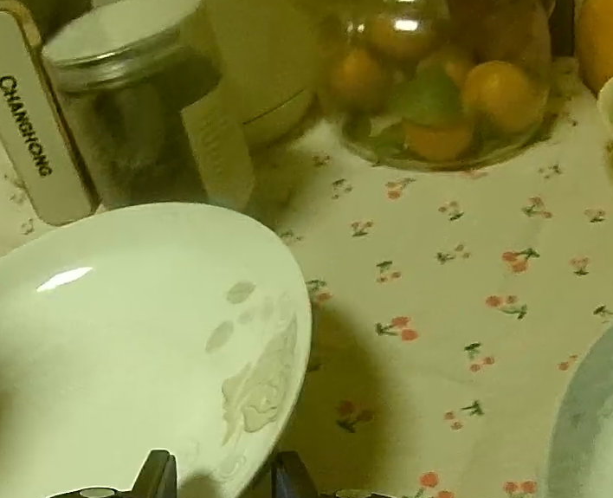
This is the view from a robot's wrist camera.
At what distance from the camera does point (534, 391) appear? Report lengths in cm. About 22.2 centimeters.
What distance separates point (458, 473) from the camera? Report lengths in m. About 0.201 meters.
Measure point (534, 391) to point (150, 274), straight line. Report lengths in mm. About 142 millimeters.
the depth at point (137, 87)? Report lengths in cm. About 23.2 centimeters.
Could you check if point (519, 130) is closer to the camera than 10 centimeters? No.
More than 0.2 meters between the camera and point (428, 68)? Yes.
